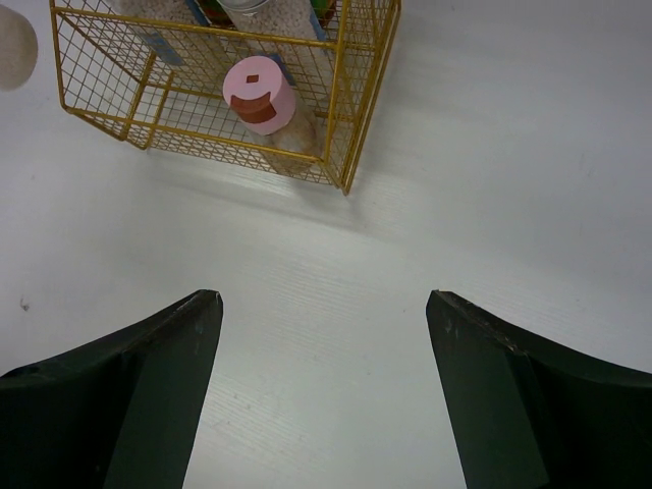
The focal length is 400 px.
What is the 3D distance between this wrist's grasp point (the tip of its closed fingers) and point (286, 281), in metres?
0.268

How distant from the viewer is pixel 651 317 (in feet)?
1.115

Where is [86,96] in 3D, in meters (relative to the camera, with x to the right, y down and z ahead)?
(-0.301, -0.187, 0.505)

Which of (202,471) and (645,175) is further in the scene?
(202,471)

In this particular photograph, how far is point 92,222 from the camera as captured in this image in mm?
476

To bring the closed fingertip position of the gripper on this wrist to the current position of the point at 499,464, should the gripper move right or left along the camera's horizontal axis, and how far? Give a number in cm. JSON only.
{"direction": "right", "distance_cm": 4.0}

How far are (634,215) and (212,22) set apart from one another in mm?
450

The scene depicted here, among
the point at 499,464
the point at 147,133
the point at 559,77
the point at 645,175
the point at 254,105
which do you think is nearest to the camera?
the point at 499,464

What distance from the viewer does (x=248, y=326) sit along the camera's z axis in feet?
1.365

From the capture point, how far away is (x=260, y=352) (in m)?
0.409

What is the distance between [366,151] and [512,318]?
21.4 cm

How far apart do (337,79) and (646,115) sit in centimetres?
30.0

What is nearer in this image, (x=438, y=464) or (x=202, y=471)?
(x=438, y=464)

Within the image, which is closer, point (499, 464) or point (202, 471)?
point (499, 464)

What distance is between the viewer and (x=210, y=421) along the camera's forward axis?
0.410 metres

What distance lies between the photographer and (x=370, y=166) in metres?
0.413

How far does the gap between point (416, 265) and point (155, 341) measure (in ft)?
1.055

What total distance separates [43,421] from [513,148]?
0.414 m

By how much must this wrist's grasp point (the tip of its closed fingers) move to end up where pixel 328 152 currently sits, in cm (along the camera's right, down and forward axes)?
(0.5, -8.8, 15.1)

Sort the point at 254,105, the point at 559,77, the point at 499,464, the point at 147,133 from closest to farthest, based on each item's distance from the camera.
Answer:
the point at 499,464, the point at 254,105, the point at 559,77, the point at 147,133

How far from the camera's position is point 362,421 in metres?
0.378

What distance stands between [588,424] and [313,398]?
35.9 cm

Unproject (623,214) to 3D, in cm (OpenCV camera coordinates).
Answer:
(27.1, -2.5, 35.6)

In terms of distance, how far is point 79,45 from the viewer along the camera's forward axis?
52.0 cm

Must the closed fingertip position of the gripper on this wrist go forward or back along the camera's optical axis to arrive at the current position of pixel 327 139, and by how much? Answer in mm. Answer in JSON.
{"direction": "forward", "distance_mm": 145}

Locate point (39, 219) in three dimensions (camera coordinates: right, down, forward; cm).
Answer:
(-35.2, -2.9, 49.3)

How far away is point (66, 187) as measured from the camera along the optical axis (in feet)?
1.612
